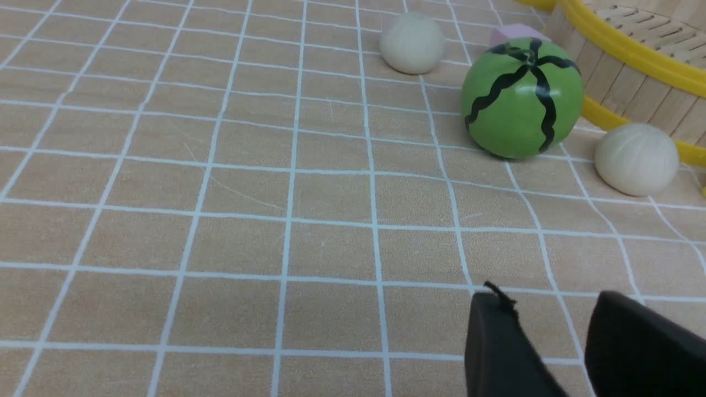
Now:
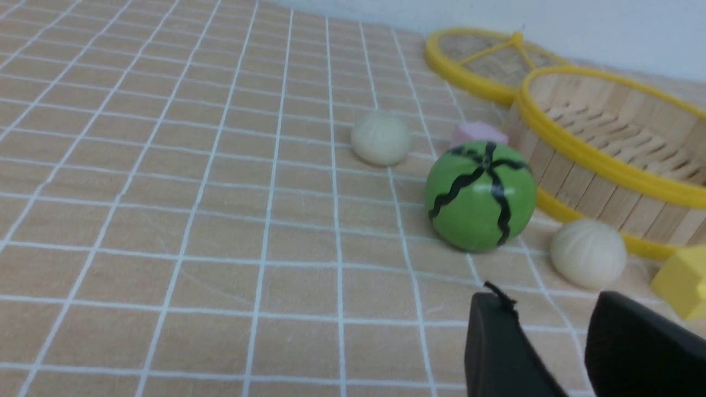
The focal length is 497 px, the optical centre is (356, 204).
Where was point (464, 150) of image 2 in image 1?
[507, 47]
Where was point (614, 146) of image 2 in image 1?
[667, 49]
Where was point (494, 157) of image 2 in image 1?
[539, 55]
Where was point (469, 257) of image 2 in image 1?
[507, 165]
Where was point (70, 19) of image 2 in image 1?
out of view
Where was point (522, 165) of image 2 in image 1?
[569, 64]
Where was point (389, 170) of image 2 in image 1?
[421, 78]
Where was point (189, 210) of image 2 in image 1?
[214, 118]
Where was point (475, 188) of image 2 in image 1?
[518, 89]
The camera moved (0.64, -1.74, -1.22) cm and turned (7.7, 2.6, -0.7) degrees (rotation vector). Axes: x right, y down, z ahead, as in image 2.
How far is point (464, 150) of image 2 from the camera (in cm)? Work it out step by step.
Same point in image 1: (507, 47)
Lens distortion: small
With the camera's turn undone = (507, 47) rotated by (-7.7, -2.6, 0.7) degrees = (480, 121)
Parallax in y = 121 - 150 = -29 px
Pixels from centre = 121 - 204 = -83 px
Depth = (focal length × move down - pixels from centre × move ahead) / parallax = (497 × (-1.74) - (-83) × (-1.22)) / (-29) = (-864.78 - 101.26) / (-29) = -966.04 / (-29) = 33.3 cm
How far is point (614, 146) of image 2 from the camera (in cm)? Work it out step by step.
Same point in image 1: (667, 49)
Lens distortion: small
With the camera's turn undone = (667, 49) rotated by (-7.7, -2.6, 0.7) degrees = (629, 126)
Parallax in y = 126 - 146 = -20 px
Pixels from centre = 126 - 204 = -78 px
Depth = (focal length × move down - pixels from centre × move ahead) / parallax = (497 × (-1.74) - (-78) × (-1.22)) / (-20) = (-864.78 - 95.16) / (-20) = -959.94 / (-20) = 48.0 cm
